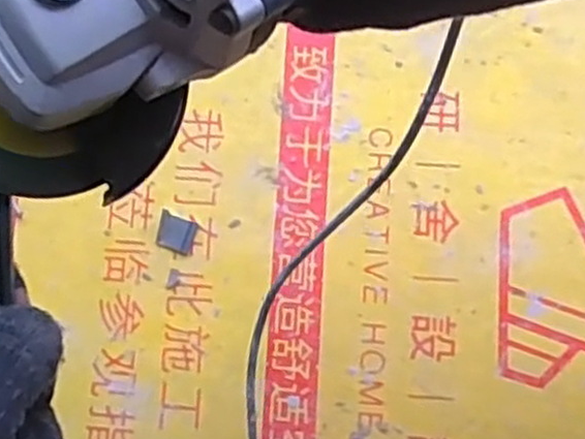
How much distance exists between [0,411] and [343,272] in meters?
0.495

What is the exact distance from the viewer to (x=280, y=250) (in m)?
0.698

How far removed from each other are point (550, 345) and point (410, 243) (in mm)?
141

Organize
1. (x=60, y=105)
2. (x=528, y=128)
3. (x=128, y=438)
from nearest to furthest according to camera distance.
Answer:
(x=60, y=105), (x=128, y=438), (x=528, y=128)

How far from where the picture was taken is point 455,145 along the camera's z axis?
72.4 cm

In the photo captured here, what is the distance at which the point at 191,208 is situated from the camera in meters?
0.706

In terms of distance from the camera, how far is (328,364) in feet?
2.229

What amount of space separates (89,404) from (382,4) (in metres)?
0.488

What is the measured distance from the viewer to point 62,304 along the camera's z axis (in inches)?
26.74

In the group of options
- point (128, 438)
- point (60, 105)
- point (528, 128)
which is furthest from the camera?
point (528, 128)

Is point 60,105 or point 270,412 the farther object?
point 270,412

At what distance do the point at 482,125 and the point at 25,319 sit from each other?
0.559 meters

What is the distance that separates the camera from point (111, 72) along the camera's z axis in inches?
9.58

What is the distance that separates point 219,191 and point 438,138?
195 millimetres

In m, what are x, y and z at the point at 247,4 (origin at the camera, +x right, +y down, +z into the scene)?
(-0.013, -0.062, 0.236)

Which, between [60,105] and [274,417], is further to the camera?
[274,417]

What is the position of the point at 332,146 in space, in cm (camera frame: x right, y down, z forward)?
(3.4, -6.4, 72.3)

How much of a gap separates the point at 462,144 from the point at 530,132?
0.061 m

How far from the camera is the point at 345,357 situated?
2.234ft

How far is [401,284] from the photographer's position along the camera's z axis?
69.5cm

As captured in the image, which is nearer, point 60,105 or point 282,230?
point 60,105

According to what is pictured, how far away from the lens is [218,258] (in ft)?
2.283

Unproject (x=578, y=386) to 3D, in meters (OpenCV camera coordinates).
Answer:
(0.232, 0.137, 0.681)
